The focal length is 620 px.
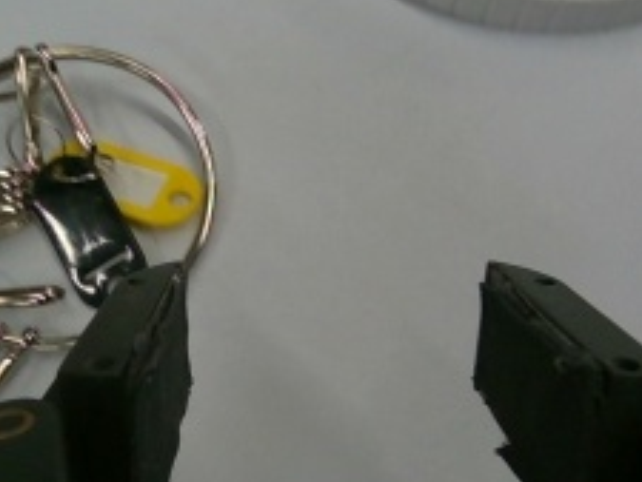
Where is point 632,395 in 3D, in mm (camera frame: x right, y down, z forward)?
(35, 17, 71)

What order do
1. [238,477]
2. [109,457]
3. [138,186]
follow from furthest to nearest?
[138,186] → [238,477] → [109,457]

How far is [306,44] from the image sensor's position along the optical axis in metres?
0.207

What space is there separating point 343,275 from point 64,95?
10.0cm

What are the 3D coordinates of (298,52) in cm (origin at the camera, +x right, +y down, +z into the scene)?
(-0.8, -6.1, 20.6)

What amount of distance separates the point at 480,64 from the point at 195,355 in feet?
0.425

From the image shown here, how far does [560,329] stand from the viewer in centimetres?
8.4

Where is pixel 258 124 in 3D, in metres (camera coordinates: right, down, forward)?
(-0.020, -0.037, 0.196)

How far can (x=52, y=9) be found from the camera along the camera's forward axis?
0.208 m

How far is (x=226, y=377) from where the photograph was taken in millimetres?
167

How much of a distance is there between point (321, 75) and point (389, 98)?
0.076 ft

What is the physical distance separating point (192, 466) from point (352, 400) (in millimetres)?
46

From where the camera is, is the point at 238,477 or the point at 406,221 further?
the point at 406,221

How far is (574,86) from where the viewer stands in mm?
206

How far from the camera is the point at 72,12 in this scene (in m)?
0.208

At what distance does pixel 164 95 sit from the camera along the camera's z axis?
198mm

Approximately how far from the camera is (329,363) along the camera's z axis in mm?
170

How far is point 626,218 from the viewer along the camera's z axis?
190 mm

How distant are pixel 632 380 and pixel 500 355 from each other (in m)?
0.027

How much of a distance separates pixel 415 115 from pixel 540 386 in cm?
12.9

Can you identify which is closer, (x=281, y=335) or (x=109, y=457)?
(x=109, y=457)

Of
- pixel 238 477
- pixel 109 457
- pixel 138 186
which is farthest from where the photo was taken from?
pixel 138 186

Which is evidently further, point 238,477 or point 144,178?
point 144,178
